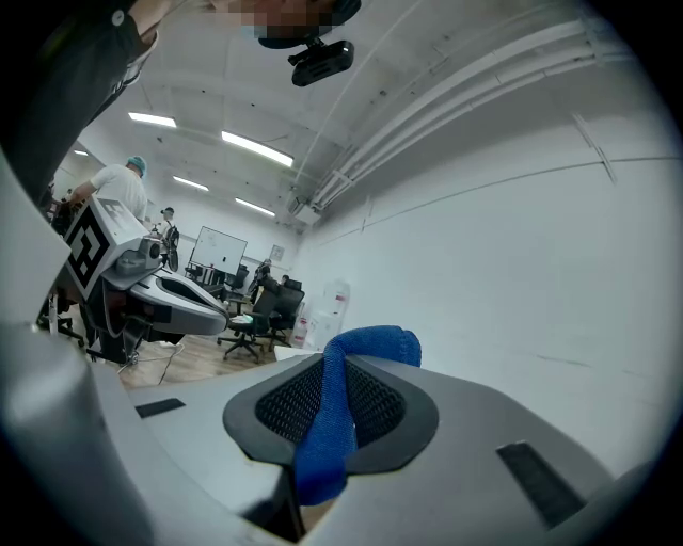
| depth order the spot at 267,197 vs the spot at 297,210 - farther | spot at 267,197 |
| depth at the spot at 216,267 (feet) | 11.2 |
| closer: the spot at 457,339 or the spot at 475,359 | spot at 475,359 |
